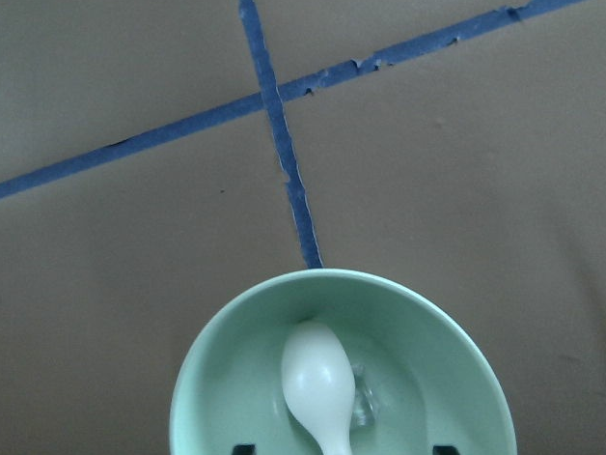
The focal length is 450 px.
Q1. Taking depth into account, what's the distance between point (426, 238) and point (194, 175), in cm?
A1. roughly 13.0 cm

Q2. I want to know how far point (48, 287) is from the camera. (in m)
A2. roughly 0.267 m

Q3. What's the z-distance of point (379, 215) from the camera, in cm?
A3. roughly 22.8 cm

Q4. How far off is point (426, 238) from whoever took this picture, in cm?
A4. roughly 22.3 cm

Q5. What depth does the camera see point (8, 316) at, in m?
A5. roughly 0.273 m

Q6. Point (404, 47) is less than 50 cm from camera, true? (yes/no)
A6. yes

